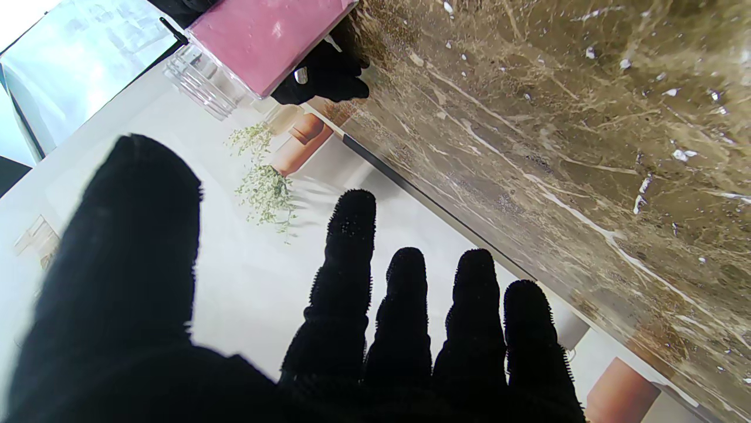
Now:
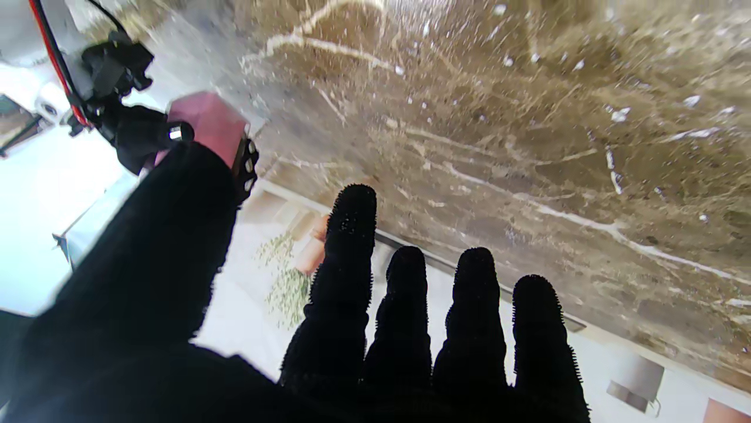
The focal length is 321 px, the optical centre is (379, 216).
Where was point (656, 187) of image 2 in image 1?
[674, 223]
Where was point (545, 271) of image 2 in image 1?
[524, 239]
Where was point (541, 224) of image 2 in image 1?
[540, 206]
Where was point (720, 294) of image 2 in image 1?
[675, 309]
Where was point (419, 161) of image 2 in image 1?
[434, 107]
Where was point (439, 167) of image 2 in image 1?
[455, 121]
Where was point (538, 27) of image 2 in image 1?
[649, 33]
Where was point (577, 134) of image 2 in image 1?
[625, 152]
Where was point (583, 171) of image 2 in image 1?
[610, 184]
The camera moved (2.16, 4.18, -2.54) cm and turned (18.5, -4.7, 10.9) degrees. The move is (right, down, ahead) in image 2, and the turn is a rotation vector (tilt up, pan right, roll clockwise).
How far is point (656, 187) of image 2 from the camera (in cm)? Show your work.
Same point in image 1: (674, 223)
Lens distortion: small
With the camera's turn undone = (674, 223) rotated by (-18.5, 4.7, -10.9) degrees = (744, 268)
Disparity in x = 744 - 656 = 88 px
Pixels from centre = 744 - 379 = 365 px
Depth = (focal length * move right - pixels from centre * move ahead) / disparity = (321 * 2.16 - 365 * (-2.54)) / 88 = (693.36 - (-927.1)) / 88 = 1620.46 / 88 = 18.4 cm
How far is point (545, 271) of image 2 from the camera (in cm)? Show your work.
Same point in image 1: (524, 239)
Lens distortion: small
With the camera's turn undone = (524, 239) rotated by (-18.5, 4.7, -10.9) degrees = (581, 317)
Disparity in y = 317 - 271 = 46 px
Pixels from centre = 317 - 216 = 101 px
Depth = (focal length * move down - pixels from centre * move ahead) / disparity = (321 * 4.18 - 101 * (-2.54)) / 46 = (1341.78 - (-256.54)) / 46 = 1598.32 / 46 = 34.7 cm
